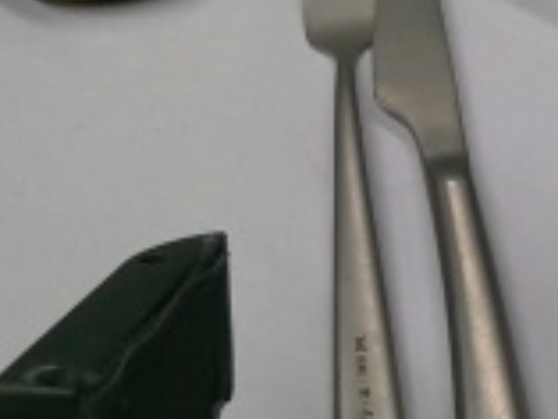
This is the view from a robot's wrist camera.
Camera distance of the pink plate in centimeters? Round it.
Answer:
not visible
What distance separates the surface at x=510, y=282 from the camera in centimeters? Round it.
Answer:
15
Give a pixel on a fork, and its distance along the optical axis in centimeters.
Answer:
x=350, y=204, 18 cm
How much further from the camera does the surface at x=307, y=168 appear to be than the surface at x=357, y=292 in centimeters? Round it.
Answer:
3
